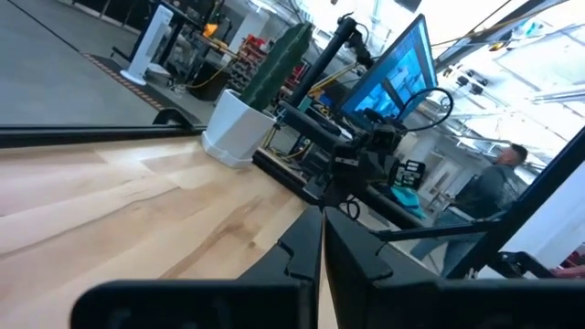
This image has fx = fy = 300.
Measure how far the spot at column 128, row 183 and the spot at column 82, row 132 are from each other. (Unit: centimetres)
10.4 cm.

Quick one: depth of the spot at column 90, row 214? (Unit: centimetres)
27.2 cm.

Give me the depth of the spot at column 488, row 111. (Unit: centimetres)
435.5 cm.

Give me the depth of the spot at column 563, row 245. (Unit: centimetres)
225.5 cm.

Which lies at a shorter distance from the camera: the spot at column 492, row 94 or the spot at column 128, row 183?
The spot at column 128, row 183.

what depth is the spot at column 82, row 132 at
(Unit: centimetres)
36.8 cm.

